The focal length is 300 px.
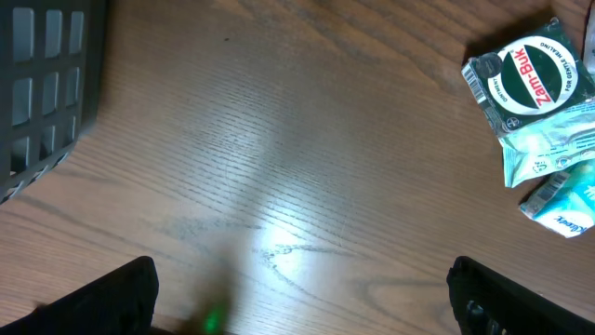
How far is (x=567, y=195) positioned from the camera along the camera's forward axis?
0.254m

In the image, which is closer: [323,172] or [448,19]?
[448,19]

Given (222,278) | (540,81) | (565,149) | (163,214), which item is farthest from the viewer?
(222,278)

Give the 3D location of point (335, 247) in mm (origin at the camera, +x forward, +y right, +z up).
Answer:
(313, 37, -82)

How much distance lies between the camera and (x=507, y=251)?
1.023ft

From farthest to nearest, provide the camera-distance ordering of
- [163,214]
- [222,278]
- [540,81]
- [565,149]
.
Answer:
[222,278] → [163,214] → [565,149] → [540,81]

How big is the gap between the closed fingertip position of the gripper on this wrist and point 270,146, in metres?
0.186

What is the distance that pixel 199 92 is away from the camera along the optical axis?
0.254m

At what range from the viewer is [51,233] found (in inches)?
12.36

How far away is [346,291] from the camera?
33.7cm

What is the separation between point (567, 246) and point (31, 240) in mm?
562

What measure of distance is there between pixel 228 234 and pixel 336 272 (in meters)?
0.122

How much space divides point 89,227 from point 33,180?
13.5cm

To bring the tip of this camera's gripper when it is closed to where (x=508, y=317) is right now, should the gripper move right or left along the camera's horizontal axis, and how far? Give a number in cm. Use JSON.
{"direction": "right", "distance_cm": 4.9}

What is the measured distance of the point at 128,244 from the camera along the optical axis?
0.317 meters

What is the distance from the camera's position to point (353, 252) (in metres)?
0.316

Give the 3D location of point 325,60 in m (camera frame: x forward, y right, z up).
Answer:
(0.242, 0.021, 0.087)

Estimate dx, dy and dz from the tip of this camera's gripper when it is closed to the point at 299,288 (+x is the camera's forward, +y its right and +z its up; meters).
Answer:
(0.242, 0.001, -0.101)

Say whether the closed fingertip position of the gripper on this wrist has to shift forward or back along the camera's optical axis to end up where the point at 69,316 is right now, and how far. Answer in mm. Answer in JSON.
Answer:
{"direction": "back", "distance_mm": 34}

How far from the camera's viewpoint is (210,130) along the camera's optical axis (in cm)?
26.7

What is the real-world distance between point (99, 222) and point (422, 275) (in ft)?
1.135

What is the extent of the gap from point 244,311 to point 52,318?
0.325 metres

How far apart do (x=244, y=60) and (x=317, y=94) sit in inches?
2.59

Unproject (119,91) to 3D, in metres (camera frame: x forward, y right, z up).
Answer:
(0.255, -0.153, 0.065)

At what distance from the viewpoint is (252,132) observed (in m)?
0.267

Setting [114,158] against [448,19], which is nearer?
[448,19]

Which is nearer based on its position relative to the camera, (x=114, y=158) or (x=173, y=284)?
(x=114, y=158)
